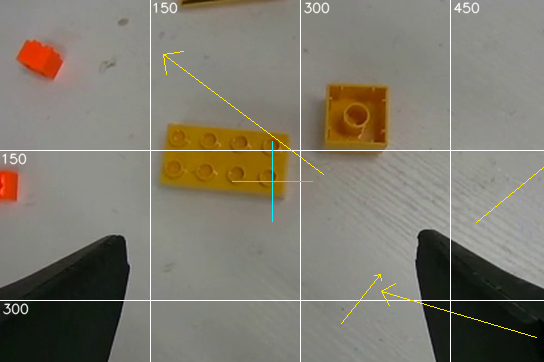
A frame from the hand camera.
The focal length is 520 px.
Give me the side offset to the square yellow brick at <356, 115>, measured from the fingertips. Right 4.1 centimeters
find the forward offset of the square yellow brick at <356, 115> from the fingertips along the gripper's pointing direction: 11.8 centimeters
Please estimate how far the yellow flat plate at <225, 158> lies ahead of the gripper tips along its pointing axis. 9.5 centimeters
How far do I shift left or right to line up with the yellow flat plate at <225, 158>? Left 2.7 centimeters
